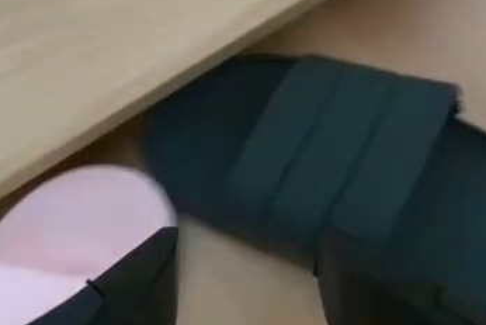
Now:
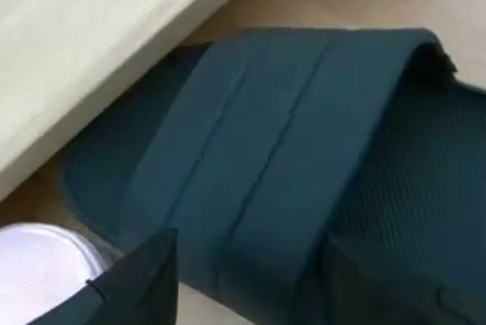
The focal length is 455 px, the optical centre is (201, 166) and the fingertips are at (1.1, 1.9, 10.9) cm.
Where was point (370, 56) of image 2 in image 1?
[421, 102]
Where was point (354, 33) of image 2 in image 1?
[407, 78]
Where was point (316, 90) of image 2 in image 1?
[386, 124]
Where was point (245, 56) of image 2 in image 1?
[328, 82]
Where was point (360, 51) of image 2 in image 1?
[414, 95]
